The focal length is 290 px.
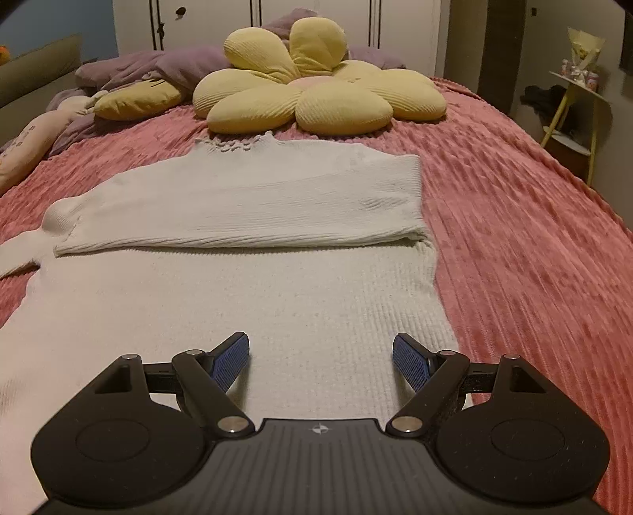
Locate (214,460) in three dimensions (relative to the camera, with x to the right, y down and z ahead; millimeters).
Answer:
(-20, 36, 44)

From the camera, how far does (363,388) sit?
14.8 cm

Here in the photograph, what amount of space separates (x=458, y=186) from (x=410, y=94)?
25.0cm

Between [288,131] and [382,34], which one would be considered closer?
[288,131]

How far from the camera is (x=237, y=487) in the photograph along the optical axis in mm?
38

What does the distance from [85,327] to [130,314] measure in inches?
1.78

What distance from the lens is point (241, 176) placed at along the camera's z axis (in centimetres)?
32.2

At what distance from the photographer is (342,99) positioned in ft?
1.30

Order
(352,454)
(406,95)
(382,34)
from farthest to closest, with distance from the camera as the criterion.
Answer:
(382,34)
(406,95)
(352,454)

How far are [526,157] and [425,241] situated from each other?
0.34 m

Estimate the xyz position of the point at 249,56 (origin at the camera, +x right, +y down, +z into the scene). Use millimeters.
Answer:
(-157, -471, 522)

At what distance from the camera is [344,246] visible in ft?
0.76

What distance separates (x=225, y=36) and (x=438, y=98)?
6.355 feet

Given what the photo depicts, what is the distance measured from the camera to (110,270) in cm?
21.5

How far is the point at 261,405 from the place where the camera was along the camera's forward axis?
0.14 meters

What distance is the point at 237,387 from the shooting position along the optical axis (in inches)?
5.87

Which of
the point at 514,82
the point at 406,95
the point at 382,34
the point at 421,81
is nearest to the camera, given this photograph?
the point at 406,95

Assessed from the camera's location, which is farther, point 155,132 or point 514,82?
point 514,82

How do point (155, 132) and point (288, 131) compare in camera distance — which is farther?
point (155, 132)

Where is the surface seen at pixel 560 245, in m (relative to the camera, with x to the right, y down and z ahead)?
(0.251, -0.024, 0.232)

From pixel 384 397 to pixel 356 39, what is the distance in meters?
2.15

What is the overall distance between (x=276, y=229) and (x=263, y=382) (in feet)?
0.44

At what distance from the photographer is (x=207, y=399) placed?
65 millimetres
